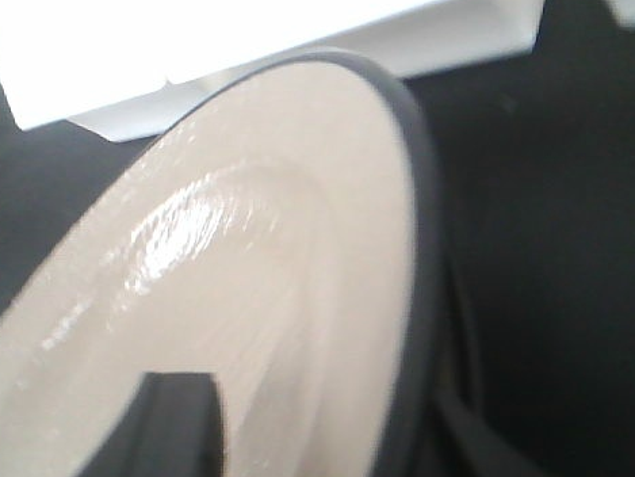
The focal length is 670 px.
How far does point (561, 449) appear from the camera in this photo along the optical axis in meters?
0.183

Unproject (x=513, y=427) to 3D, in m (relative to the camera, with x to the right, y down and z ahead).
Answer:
(0.055, 0.054, 0.193)

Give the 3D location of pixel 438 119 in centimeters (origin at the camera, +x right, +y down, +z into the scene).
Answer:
(4.8, -4.7, 27.2)

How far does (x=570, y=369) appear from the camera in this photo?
0.192 meters

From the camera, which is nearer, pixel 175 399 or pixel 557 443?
pixel 175 399

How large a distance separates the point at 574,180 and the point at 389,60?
93 millimetres

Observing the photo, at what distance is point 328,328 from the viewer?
0.470 ft

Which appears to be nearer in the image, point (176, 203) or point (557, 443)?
point (557, 443)

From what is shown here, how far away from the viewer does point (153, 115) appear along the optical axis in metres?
0.396

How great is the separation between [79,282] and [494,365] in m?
0.148

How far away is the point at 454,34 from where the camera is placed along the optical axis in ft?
0.820

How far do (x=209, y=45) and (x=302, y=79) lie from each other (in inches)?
4.84

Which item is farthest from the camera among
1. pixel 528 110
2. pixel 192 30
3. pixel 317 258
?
pixel 192 30

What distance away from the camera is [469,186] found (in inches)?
9.66

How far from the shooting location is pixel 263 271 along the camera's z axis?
0.606 ft

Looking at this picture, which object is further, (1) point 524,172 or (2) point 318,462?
(1) point 524,172

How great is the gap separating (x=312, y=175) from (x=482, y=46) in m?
0.121

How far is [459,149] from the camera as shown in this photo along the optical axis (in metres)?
0.257

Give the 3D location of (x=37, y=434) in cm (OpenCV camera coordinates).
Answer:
(-9.3, 6.5, 21.9)

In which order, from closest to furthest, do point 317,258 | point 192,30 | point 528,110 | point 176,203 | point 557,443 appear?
point 317,258 → point 557,443 → point 176,203 → point 528,110 → point 192,30

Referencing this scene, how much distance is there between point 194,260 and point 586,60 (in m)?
0.153

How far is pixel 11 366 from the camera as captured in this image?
0.793 feet

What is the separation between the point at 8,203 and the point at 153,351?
1.228 feet
